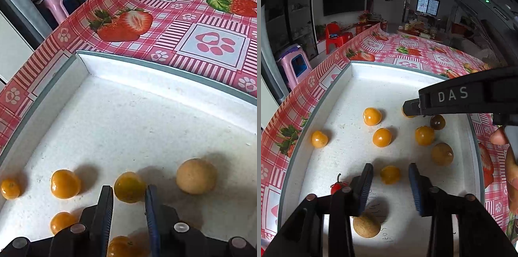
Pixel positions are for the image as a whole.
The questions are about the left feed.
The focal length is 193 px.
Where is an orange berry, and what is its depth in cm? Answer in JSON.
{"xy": [129, 187], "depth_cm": 12.6}
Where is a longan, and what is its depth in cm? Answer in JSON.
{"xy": [196, 176], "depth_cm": 11.0}
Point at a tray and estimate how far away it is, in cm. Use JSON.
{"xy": [195, 77], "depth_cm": 12.9}
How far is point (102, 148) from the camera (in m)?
0.162
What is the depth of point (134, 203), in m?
0.136
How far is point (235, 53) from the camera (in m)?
0.167
